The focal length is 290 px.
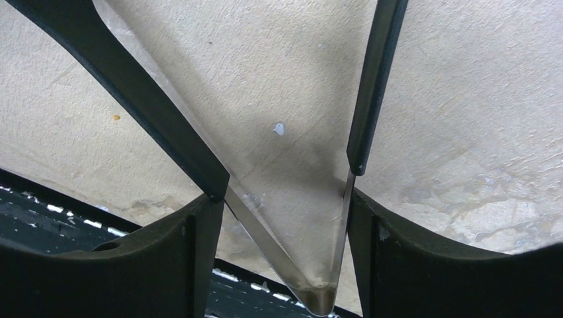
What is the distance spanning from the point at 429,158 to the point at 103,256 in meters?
0.136

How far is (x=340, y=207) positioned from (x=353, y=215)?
0.087 feet

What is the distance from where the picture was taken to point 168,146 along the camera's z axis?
0.118m

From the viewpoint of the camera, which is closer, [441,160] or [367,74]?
[367,74]

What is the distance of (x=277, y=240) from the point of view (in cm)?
17.1

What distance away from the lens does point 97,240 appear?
6.63 inches

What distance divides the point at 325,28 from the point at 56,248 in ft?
0.649

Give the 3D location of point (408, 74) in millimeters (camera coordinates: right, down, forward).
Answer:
(51, -37, 119)

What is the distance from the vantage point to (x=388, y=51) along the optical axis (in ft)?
0.362

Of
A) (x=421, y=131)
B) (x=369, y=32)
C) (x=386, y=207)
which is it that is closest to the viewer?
(x=369, y=32)

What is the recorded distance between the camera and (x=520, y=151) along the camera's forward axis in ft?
0.446

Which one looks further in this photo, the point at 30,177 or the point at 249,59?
the point at 30,177

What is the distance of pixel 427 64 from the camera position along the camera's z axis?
116 millimetres

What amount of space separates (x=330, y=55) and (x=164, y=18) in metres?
0.066

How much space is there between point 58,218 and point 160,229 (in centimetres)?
11.6

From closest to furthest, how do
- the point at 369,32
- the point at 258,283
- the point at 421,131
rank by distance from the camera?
1. the point at 369,32
2. the point at 421,131
3. the point at 258,283

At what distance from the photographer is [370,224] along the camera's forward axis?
0.104m

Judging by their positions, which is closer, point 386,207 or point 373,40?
point 373,40

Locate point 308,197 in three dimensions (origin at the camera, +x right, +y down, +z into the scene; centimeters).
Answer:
(1.1, 1.9, 15.3)

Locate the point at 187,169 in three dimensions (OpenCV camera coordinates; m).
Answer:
(-0.043, 0.003, 0.124)

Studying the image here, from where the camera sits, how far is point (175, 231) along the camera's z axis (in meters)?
0.088

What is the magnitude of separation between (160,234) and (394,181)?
0.112 metres

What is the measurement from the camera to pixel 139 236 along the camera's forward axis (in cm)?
8.4
